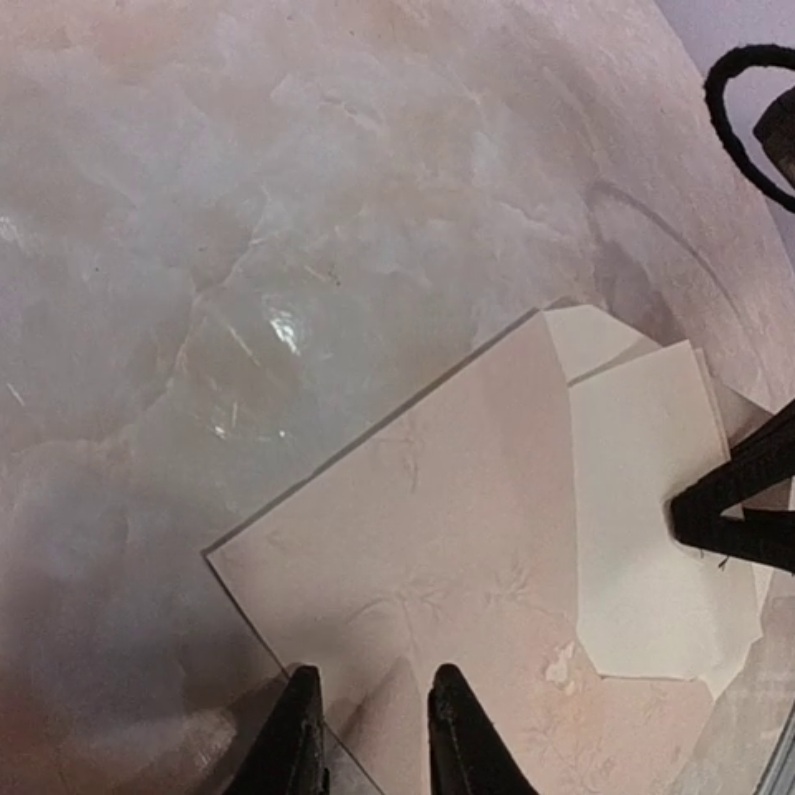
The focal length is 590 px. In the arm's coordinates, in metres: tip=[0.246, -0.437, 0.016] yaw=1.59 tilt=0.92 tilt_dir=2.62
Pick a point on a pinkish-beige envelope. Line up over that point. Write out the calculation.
Pinkish-beige envelope: pixel (487, 537)
Spot straight below the gripper: (351, 681)
Offset right in the picture ≈ 0.035 m
Offset up in the picture ≈ 0.028 m
Picture right, in the arm's axes = (cos(yaw), sin(yaw)) = (cos(1.59), sin(1.59)) = (-0.019, 1.000)
Picture up, in the arm's axes = (-sin(yaw), cos(yaw)) = (-1.000, -0.019)
Move = offset right × picture right + offset up × picture up = 0.035 × (-0.019, 1.000) + 0.028 × (-1.000, -0.019) = (-0.029, 0.034) m
Target = tip + move = (0.246, -0.437) + (-0.029, 0.034) = (0.217, -0.403) m
Length of the move = √((-0.029)² + 0.034²) = 0.045 m
Already lined up (within 0.02 m)? 0.045 ≥ 0.02, so no
